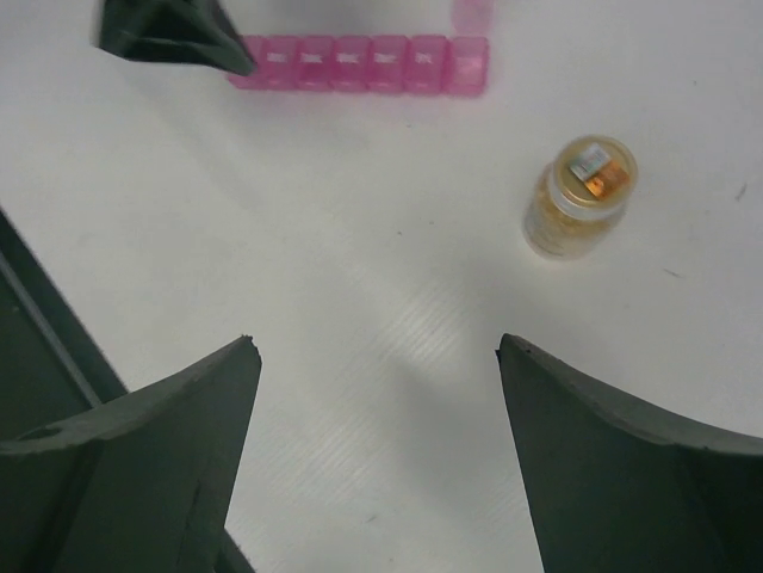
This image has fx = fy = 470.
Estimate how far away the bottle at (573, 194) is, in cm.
23.5
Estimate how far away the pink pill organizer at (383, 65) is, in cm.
34.2
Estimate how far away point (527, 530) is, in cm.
29.2
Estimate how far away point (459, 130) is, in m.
0.339
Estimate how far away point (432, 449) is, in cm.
31.1
